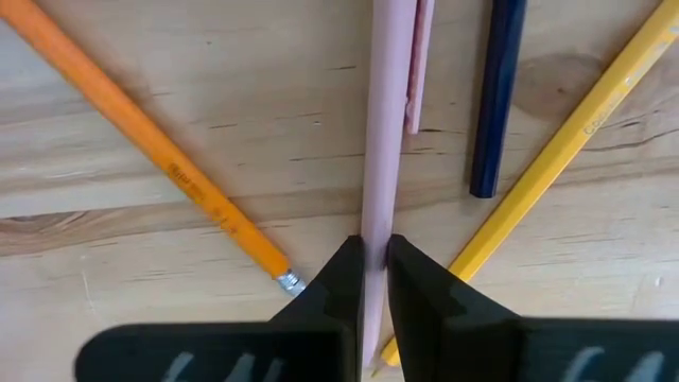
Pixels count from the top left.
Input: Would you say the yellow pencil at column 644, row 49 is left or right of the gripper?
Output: right
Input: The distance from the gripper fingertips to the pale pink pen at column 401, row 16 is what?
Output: ~67 millimetres
